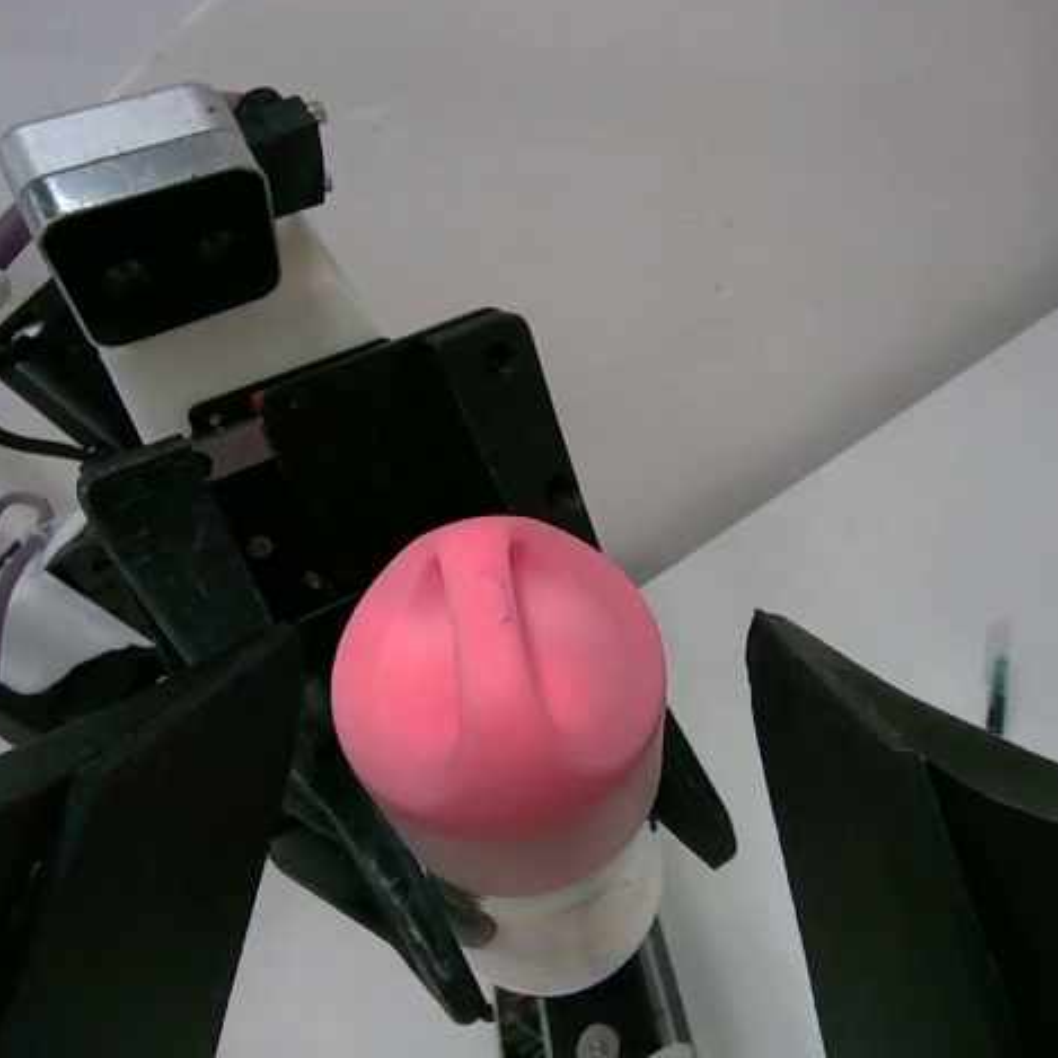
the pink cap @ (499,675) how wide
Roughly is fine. 44 mm.
